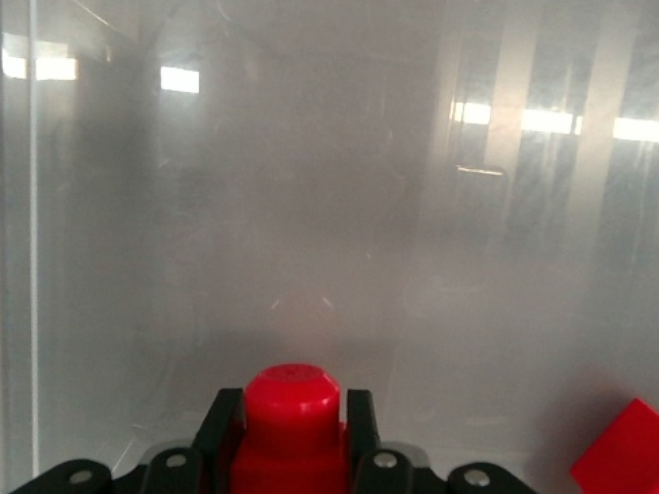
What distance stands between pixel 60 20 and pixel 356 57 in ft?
0.305

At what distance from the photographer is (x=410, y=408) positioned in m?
0.187

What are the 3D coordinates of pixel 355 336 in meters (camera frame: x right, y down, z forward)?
(0.009, 0.031, 0.182)

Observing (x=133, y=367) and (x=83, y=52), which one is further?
(x=133, y=367)

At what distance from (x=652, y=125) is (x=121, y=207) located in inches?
6.89

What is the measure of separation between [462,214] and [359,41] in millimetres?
64

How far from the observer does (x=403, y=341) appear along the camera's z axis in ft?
0.598

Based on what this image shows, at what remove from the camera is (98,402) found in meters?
0.188

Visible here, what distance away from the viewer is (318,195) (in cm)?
17.2

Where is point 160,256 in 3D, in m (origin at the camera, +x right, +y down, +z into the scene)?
(-0.057, 0.003, 0.177)

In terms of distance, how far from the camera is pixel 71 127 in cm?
16.8

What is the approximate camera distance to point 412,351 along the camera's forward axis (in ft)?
0.600

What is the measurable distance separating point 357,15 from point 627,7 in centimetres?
8.3

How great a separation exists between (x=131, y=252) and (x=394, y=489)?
0.116 m

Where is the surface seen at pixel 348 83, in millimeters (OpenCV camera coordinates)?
(6, -51, 164)

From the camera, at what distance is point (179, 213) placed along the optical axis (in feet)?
0.569

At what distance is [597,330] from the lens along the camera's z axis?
181 mm

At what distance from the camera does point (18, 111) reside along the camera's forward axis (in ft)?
0.547

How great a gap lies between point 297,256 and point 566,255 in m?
0.090

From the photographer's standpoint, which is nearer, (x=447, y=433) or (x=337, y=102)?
(x=337, y=102)
